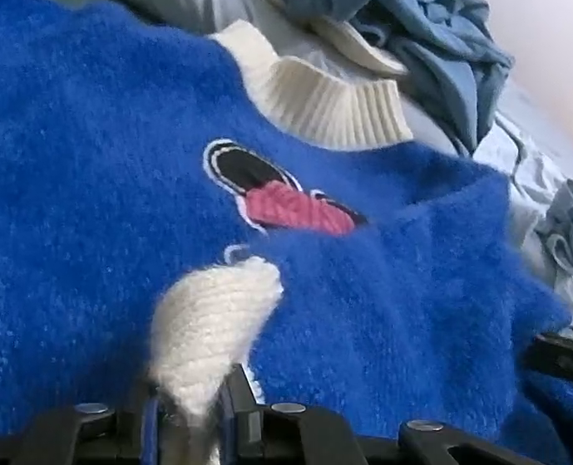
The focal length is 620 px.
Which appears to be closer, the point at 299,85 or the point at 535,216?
the point at 299,85

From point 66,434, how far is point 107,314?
132mm

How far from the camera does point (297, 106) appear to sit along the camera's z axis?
0.47 metres

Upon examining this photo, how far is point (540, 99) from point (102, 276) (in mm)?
1945

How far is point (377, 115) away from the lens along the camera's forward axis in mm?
517

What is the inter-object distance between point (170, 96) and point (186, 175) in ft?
0.28

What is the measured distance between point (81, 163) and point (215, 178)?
9.2 centimetres

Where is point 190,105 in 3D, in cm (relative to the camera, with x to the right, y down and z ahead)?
(-6.1, -8.3, 39.7)

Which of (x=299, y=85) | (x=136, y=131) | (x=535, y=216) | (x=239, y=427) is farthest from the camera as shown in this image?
(x=535, y=216)

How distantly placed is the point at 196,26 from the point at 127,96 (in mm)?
186

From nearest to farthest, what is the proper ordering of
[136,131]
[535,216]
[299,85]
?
[136,131], [299,85], [535,216]

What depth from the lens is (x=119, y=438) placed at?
0.319 ft

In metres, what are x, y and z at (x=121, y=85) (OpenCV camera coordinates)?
(-0.094, -0.086, 0.348)

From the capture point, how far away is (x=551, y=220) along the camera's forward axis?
1.902 feet

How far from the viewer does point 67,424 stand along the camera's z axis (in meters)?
0.09

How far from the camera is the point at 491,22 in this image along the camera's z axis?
71.19 inches

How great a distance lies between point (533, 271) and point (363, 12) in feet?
0.94

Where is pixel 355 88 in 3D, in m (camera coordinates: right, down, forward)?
(0.060, -0.120, 0.514)

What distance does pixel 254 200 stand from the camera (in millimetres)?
342

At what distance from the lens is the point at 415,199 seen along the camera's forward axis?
1.653 ft

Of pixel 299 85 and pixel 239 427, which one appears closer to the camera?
pixel 239 427

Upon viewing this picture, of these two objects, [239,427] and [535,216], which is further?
[535,216]

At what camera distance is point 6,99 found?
262 millimetres
